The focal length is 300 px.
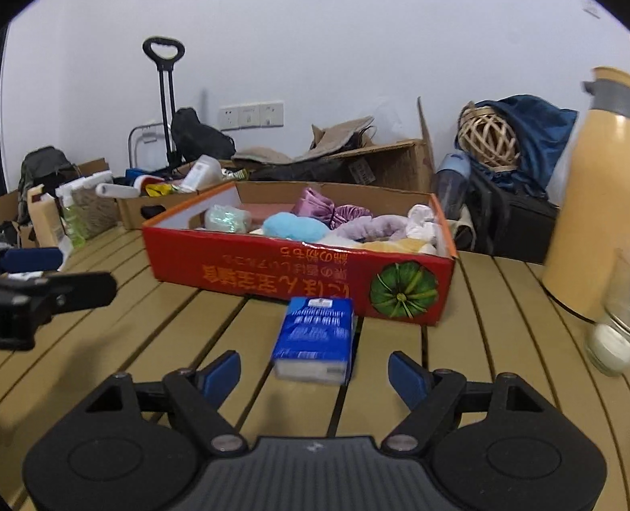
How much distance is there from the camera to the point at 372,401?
0.594 ft

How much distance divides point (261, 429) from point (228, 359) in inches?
3.02

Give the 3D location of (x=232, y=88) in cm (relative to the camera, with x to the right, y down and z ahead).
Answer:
(-29.8, -61.8, 94.2)

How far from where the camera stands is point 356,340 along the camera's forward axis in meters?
0.24

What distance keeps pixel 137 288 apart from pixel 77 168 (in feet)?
4.63

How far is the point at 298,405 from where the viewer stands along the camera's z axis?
180 mm

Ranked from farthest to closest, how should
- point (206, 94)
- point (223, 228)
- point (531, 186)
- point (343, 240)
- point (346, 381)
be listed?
1. point (206, 94)
2. point (531, 186)
3. point (223, 228)
4. point (343, 240)
5. point (346, 381)

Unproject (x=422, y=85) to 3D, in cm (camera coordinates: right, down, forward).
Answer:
(33.1, -54.4, 78.4)

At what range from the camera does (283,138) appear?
0.98 metres

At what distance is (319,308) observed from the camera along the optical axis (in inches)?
9.18

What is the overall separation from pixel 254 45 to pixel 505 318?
1.09 metres

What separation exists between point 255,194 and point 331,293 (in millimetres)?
290

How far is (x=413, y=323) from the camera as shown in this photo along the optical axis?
25.1cm

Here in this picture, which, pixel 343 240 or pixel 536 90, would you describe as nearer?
pixel 343 240

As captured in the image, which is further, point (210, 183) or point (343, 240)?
point (210, 183)

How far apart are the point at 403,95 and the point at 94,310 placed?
94.8 cm

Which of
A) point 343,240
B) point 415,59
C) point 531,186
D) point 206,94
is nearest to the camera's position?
point 343,240

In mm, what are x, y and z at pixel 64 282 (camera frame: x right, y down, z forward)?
(-197, 15, 173)

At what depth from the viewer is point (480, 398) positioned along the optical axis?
0.08 metres

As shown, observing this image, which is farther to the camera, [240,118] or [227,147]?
[240,118]

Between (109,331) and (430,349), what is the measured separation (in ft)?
0.99

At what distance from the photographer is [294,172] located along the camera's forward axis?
0.51 meters

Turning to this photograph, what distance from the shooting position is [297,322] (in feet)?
0.72
